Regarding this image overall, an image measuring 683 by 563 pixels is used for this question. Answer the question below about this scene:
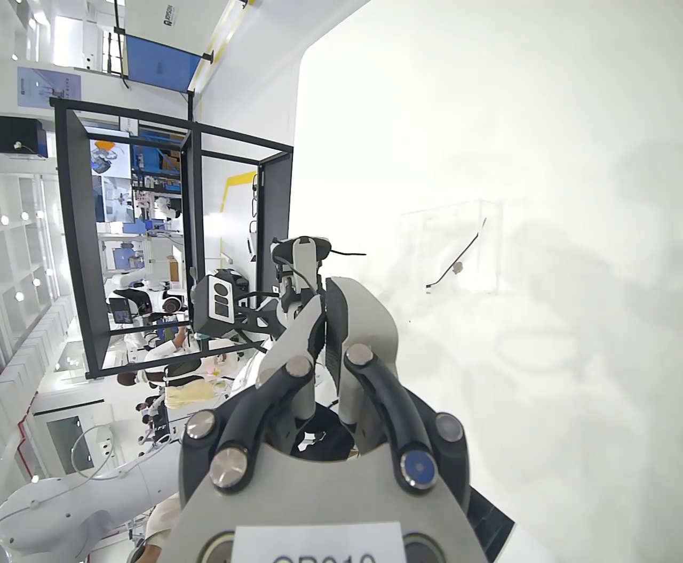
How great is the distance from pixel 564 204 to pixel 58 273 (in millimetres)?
5883

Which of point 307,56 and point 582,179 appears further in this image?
point 307,56

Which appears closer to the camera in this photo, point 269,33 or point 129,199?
point 269,33

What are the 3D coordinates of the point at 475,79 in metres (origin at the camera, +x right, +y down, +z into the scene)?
(0.155, -0.207, 0.253)

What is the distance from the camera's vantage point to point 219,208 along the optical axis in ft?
11.682

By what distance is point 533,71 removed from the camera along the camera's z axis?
20.9 centimetres

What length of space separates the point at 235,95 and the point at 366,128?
332.9 centimetres

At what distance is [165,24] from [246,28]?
1290 millimetres

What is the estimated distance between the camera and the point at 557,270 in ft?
0.692

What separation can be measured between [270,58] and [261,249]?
1.972m

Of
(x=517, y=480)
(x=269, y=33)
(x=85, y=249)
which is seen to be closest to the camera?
(x=517, y=480)

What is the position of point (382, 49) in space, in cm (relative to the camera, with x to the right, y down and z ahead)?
(7.8, -33.0, 35.6)

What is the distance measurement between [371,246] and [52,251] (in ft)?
18.374

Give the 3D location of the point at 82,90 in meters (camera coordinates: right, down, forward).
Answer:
(-3.587, -2.708, 3.419)

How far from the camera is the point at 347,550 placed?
0.140 feet

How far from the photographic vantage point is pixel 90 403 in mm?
3445

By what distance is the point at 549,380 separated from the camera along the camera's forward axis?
22.0 cm

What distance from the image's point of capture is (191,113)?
13.907 feet

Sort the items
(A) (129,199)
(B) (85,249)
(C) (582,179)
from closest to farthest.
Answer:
(C) (582,179) → (B) (85,249) → (A) (129,199)

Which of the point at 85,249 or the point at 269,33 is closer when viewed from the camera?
the point at 85,249

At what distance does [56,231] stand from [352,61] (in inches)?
216.74

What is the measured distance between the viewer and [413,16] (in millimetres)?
306

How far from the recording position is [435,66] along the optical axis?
0.290 meters
